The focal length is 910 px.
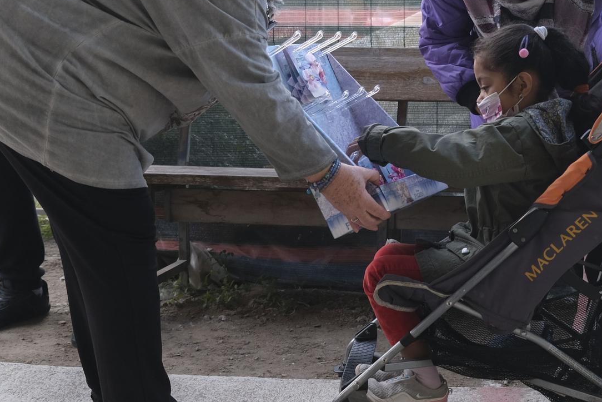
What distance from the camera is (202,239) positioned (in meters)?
4.31

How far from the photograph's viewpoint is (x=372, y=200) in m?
2.06

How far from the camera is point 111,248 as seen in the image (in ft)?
7.03

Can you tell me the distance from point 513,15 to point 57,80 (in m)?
1.35

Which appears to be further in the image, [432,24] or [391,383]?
[432,24]

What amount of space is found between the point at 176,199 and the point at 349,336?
0.96 metres

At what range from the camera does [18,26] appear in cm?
195

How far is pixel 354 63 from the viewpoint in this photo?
3856mm

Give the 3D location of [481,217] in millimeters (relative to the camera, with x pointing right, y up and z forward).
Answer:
(468, -43, 2354)

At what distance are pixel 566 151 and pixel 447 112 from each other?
6.08ft

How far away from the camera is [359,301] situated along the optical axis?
4037mm

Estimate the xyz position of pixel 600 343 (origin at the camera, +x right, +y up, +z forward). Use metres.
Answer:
(0.76, -0.36, 2.29)

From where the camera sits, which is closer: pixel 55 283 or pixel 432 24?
pixel 432 24

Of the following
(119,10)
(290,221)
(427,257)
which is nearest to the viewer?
(119,10)

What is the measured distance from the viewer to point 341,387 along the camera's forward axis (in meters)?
2.45

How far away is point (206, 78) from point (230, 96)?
7 cm

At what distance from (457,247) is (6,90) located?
44.8 inches

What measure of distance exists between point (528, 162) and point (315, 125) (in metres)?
0.51

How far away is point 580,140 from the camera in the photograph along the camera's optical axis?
7.19 ft

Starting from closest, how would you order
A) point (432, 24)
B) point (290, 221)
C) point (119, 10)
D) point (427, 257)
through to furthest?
point (119, 10) → point (427, 257) → point (432, 24) → point (290, 221)

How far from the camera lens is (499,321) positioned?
2.12 meters

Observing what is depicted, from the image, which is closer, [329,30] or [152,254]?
[152,254]

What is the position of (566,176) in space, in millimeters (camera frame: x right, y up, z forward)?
(594, 54, 2011)
